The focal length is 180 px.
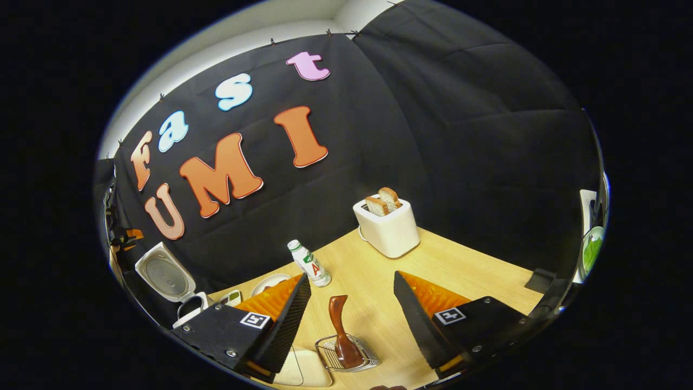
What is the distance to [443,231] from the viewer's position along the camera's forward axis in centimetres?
90.3

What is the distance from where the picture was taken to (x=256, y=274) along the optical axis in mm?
727

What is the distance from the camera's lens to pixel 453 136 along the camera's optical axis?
1.979 feet

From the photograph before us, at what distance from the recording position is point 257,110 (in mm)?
601

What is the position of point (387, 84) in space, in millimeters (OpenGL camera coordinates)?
(218, 692, -723)

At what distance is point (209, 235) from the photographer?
0.622 meters

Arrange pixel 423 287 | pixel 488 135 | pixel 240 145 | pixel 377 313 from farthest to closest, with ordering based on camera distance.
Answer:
pixel 240 145, pixel 488 135, pixel 377 313, pixel 423 287

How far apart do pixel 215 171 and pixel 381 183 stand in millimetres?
776

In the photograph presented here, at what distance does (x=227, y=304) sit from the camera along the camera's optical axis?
0.482m

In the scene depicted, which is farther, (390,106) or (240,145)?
(390,106)

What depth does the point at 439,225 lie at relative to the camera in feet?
3.015

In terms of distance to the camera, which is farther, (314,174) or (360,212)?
(314,174)

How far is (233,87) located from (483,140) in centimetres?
114.2

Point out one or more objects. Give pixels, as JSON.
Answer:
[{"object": "wooden spoon", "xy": [340, 330]}, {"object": "chopstick holder", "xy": [369, 357]}]

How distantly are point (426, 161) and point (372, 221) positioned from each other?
568mm

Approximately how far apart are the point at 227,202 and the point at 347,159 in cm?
58.9

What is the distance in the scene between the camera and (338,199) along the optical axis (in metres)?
0.792

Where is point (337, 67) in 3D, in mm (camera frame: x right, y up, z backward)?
(-54, 780, -658)
